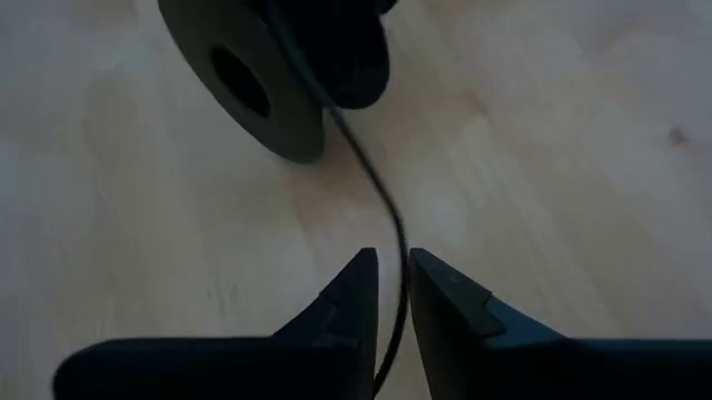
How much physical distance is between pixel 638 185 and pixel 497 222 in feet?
0.163

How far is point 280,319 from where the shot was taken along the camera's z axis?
13.9 cm

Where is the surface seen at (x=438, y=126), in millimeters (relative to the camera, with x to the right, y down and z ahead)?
(33, -30, 146)

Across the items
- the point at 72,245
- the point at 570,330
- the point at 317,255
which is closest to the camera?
the point at 570,330

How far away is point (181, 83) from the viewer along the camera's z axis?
0.177 meters

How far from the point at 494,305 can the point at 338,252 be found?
0.079 meters

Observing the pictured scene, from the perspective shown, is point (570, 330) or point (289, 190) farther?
point (289, 190)

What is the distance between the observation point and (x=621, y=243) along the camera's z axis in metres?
0.122

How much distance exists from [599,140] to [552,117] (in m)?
0.018

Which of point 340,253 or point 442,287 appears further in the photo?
point 340,253

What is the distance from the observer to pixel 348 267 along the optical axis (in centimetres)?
8.9

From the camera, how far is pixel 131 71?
185 mm

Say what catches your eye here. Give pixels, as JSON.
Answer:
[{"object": "very thin black cord", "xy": [384, 192]}]

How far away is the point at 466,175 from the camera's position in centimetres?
13.8

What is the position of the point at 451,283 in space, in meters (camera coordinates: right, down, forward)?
(0.020, 0.018, 0.080)

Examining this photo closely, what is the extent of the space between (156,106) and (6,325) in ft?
0.394

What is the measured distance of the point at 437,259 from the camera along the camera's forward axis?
9.7cm

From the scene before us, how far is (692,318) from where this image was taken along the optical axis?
0.113 metres
